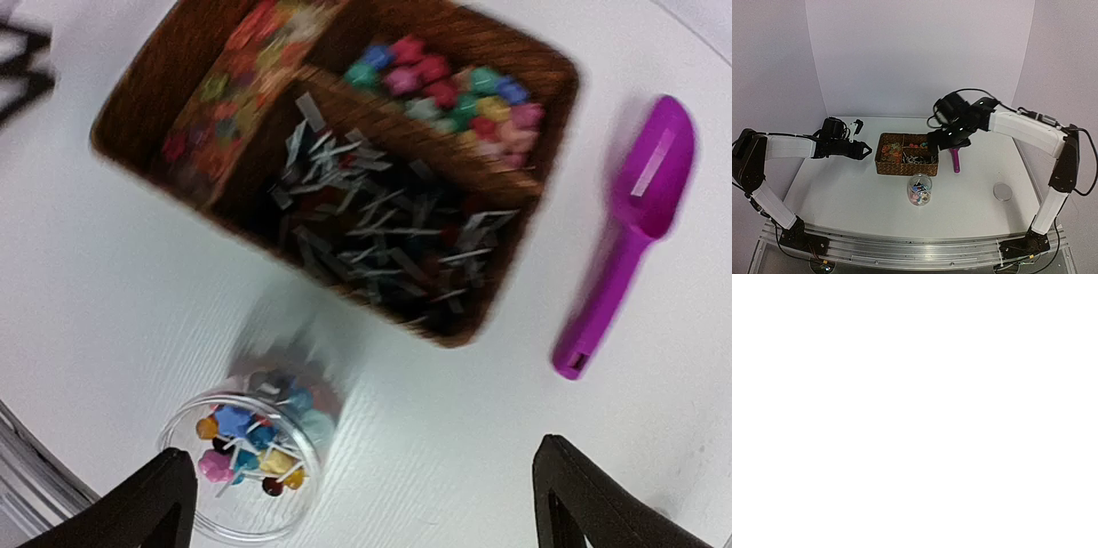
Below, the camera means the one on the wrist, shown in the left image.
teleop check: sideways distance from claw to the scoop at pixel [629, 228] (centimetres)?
Right: 18.3 centimetres
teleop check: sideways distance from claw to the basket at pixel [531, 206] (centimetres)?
Right: 9.2 centimetres
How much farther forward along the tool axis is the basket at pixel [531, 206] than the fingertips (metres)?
Approx. 0.121 metres
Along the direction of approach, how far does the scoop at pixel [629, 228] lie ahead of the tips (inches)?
Approx. 5.7 inches
